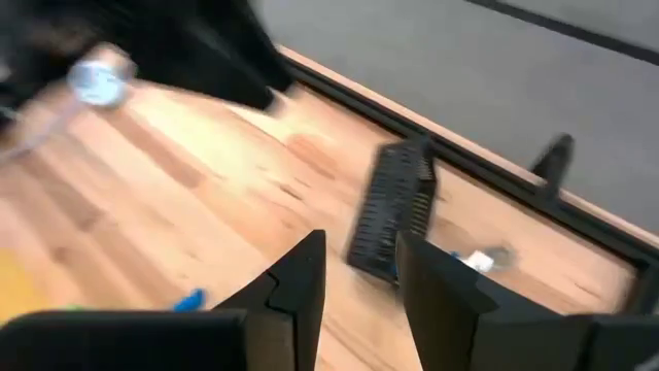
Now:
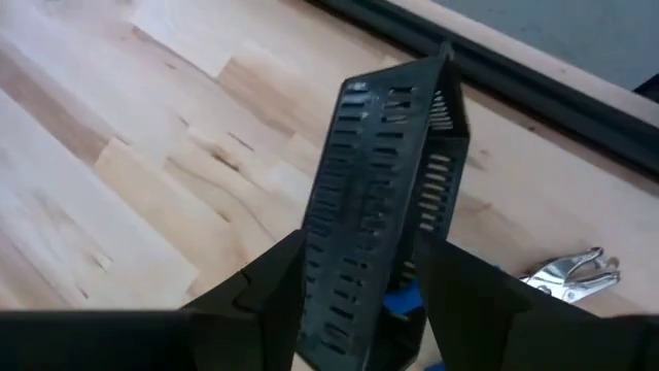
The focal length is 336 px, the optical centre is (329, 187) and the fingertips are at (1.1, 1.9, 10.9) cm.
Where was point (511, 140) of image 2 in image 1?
[462, 188]
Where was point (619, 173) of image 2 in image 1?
[518, 207]
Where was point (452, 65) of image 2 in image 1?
[431, 147]
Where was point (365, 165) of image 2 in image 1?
[389, 194]
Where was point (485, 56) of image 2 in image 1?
[446, 143]
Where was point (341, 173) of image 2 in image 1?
[378, 197]
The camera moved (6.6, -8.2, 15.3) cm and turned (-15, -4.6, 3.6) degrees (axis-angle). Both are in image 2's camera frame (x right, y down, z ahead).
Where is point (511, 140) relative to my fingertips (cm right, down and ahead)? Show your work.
In image 1: (462, 188)
Lens distortion: small
Without the rotation = (462, 188) rotated by (15, 4.6, -3.6) degrees = (497, 86)
Shift in y = 86 - 140 = -54 px
Pixels from centre = 86 - 187 = -101 px
Depth = (focal length × move down - pixels from centre × move ahead) / shift = (336 × (-8.2) - (-101) × 15.3) / (-54) = (-2755.2 - (-1545.3)) / (-54) = -1209.9 / (-54) = 22.4 cm
Right of the camera = (x - centre x) × depth / focal length = (511 - 329) × 22.4 / 336 = 12.1 cm
Down from the camera = (y - centre y) × depth / focal length = (140 - 187) × 22.4 / 336 = -3.1 cm
From the fingertips = (right, down, depth) - fingertips = (12.1, -3.1, 22.4) - (1.1, 1.9, 10.9) = (11.0, -5.0, 11.5) cm
Between the fingers? no
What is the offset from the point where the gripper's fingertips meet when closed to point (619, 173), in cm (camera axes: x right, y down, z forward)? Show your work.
In image 1: (518, 207)
Lens distortion: small
Without the rotation = (518, 207) rotated by (15, 4.6, -3.6) degrees = (559, 103)
Shift in y = 103 - 173 = -70 px
Pixels from centre = 103 - 187 = -84 px
Depth = (focal length × move down - pixels from centre × move ahead) / shift = (336 × (-8.2) - (-84) × 15.3) / (-70) = (-2755.2 - (-1285.2)) / (-70) = -1470 / (-70) = 21.0 cm
Right of the camera ≈ 18.4 cm
Down from the camera ≈ -0.9 cm
From the fingertips = (right, down, depth) - fingertips = (18.4, -0.9, 21.0) - (1.1, 1.9, 10.9) = (17.3, -2.8, 10.1) cm
Between the fingers? no
